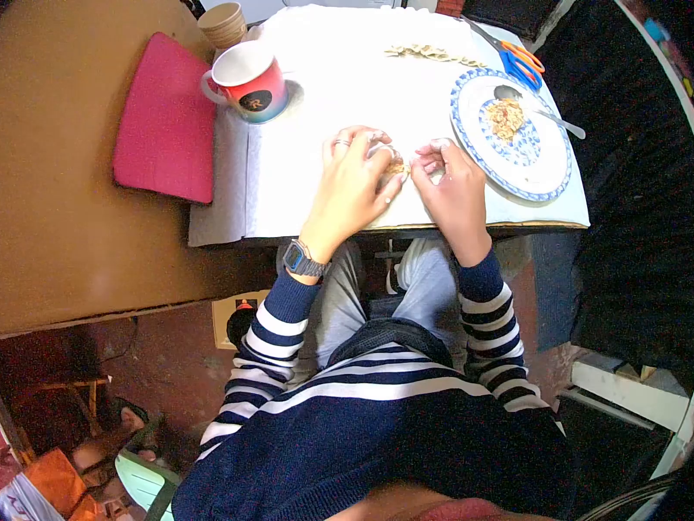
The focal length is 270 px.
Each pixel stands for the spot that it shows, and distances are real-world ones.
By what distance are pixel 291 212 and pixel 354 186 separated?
0.097m

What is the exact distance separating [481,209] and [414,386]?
19.4cm

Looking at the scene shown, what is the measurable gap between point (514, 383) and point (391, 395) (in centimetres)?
17.0

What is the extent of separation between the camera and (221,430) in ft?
0.701

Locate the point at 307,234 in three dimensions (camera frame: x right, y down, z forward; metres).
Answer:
(-0.043, -0.028, 0.286)

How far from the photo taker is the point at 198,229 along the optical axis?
1.026ft

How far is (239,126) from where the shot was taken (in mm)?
320

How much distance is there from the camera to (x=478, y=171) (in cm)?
23.5

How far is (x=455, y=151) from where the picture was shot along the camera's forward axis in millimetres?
237

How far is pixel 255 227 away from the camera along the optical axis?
31.3 centimetres

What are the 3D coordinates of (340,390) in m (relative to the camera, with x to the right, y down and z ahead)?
(-0.004, 0.132, 0.250)

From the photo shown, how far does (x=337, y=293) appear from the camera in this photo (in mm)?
433

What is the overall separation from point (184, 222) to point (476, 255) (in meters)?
0.360

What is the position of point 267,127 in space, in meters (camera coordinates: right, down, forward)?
(-0.106, -0.185, 0.324)

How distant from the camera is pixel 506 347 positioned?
0.308 meters

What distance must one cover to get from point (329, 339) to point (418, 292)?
17.3cm

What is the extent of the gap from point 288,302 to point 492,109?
40.0cm

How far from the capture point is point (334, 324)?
44.1 centimetres
